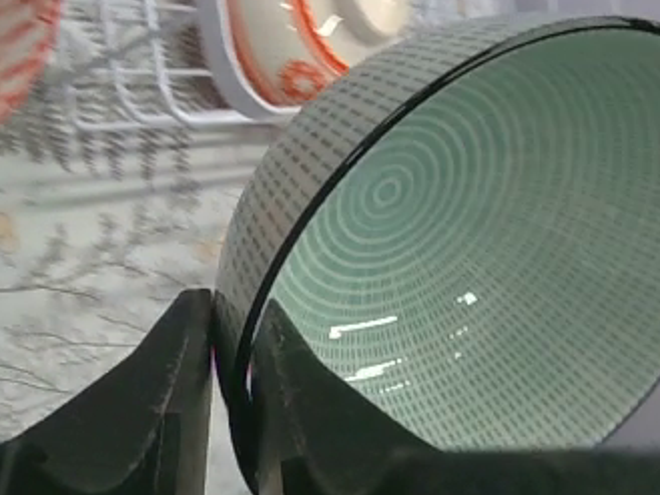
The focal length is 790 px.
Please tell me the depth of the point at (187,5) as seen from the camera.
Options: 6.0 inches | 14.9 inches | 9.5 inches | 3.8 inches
14.9 inches
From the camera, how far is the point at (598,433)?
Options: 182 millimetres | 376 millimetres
182 millimetres
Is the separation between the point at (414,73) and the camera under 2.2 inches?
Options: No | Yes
No
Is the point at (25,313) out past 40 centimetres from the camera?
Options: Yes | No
No
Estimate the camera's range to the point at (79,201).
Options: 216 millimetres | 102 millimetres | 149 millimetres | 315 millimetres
315 millimetres
